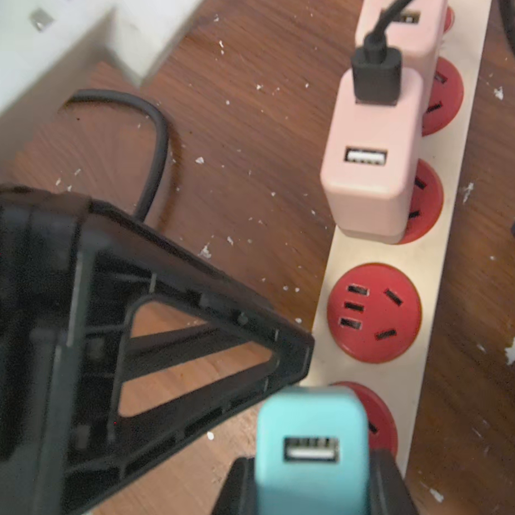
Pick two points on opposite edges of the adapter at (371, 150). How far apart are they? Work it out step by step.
Physical span ≈ 2.6 cm
Edges: (327, 143), (415, 158)
Span in pixels = sqrt((415 - 327)^2 + (158 - 143)^2) = 89 px
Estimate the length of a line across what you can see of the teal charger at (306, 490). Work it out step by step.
Physical span ≈ 2.1 cm
Edges: (256, 490), (367, 490)
Span in pixels = 367 - 256 = 111 px
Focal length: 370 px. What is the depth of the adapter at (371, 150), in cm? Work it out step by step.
Distance = focal length * physical span / span in pixels = 370 * 2.6 / 89 = 10.8 cm
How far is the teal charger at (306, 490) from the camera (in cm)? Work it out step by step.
Distance = focal length * physical span / span in pixels = 370 * 2.1 / 111 = 7.0 cm
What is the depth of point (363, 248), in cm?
14.5
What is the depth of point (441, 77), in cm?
15.1
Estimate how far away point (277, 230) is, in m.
0.196
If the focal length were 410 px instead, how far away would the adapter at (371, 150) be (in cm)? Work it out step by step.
Distance = focal length * physical span / span in pixels = 410 * 2.6 / 89 = 12.0 cm
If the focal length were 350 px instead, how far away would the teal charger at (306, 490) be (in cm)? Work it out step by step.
Distance = focal length * physical span / span in pixels = 350 * 2.1 / 111 = 6.6 cm
